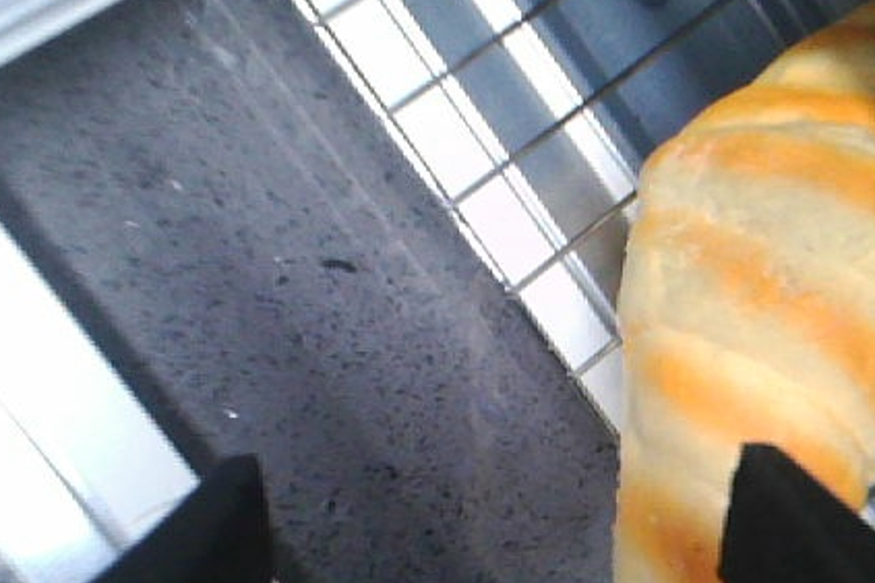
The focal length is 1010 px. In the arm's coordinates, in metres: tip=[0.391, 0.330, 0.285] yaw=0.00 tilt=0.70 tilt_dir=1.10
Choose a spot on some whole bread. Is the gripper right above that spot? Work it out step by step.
Whole bread: at (805, 292)
Spot straight below the gripper: (292, 525)
Offset right in the image ≈ 0.078 m
Offset up in the image ≈ 0.040 m
Image right, in the arm's axes = (cos(yaw), sin(yaw)) = (cos(0.00), sin(0.00)) = (1.000, 0.000)
Image up, in the arm's axes = (-sin(yaw), cos(yaw)) = (0.000, 1.000)
Move = offset right × image right + offset up × image up = 0.078 × (1.000, 0.000) + 0.040 × (0.000, 1.000) = (0.078, 0.040) m
Goal = tip + move = (0.391, 0.330) + (0.078, 0.040) = (0.469, 0.370) m
Distance to move = √(0.078² + 0.040²) = 0.088 m
Lined up (within 0.02 m)? 0.088 ≥ 0.02, so no
